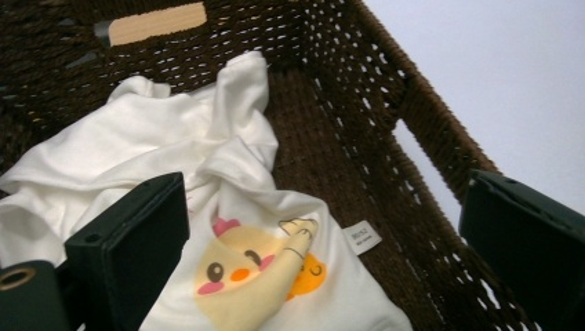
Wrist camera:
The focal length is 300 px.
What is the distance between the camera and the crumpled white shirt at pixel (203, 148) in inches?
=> 9.1
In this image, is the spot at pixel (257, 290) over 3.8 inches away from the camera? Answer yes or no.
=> Yes
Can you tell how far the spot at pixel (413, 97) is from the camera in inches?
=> 6.2
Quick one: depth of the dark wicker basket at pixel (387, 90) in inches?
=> 7.1
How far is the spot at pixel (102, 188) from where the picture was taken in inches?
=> 8.0
